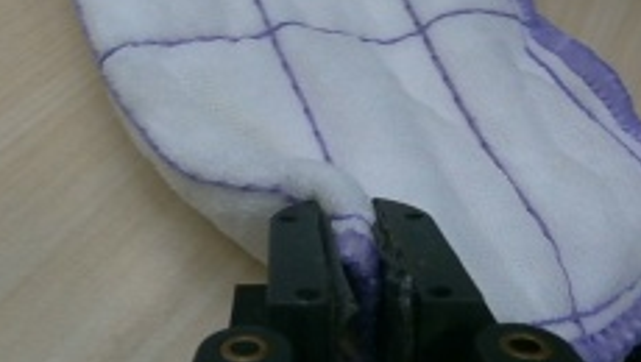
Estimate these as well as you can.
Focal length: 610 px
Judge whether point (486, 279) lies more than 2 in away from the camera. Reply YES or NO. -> YES.
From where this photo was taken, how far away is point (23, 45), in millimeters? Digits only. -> 155
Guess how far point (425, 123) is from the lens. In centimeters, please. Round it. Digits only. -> 15
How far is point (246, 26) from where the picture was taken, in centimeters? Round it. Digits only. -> 16
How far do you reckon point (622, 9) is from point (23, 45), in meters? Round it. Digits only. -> 0.18
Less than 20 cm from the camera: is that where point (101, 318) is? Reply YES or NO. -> YES.
